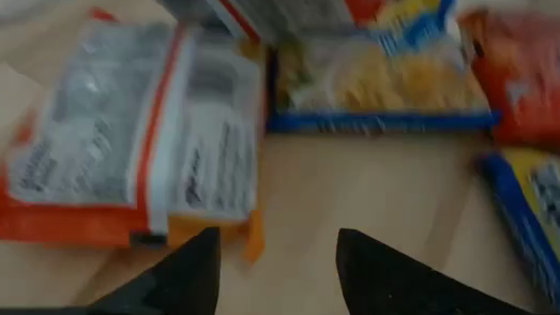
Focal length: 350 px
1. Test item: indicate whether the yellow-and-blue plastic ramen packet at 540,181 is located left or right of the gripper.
I'd say right.
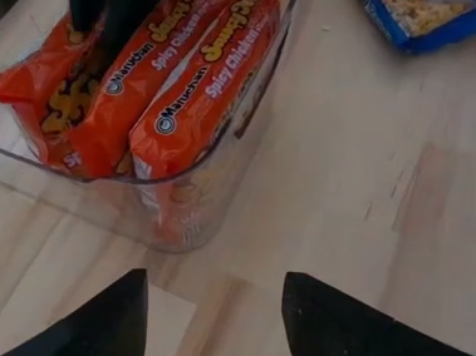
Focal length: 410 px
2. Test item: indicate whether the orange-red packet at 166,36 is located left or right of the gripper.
I'd say left.
